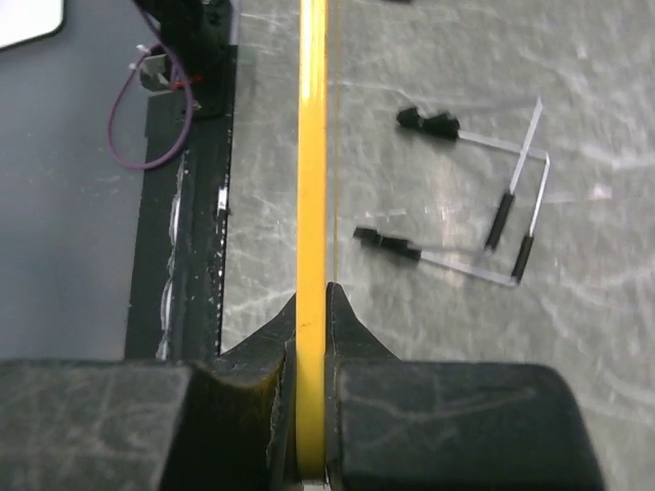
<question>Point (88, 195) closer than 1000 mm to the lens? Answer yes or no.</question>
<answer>yes</answer>
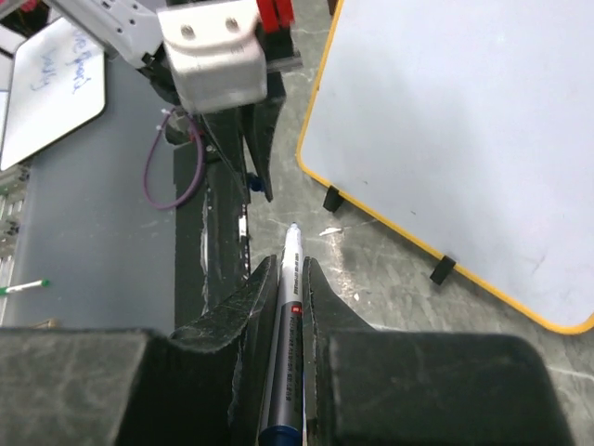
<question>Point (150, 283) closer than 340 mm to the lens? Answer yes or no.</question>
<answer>no</answer>
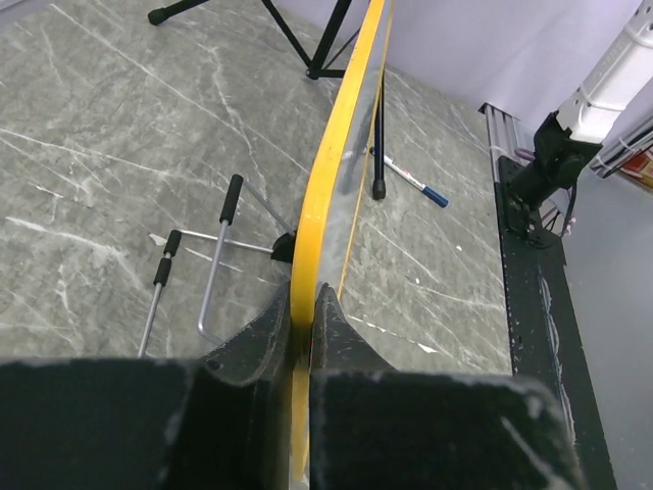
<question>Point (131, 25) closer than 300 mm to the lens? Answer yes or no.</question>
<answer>no</answer>
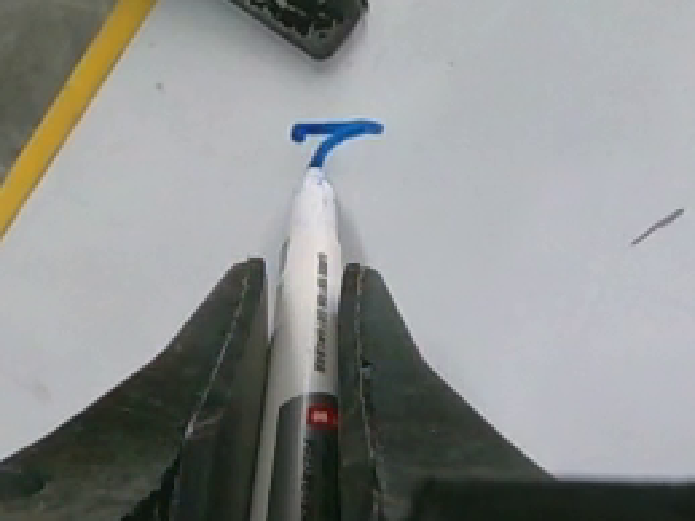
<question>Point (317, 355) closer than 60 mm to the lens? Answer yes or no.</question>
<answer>no</answer>
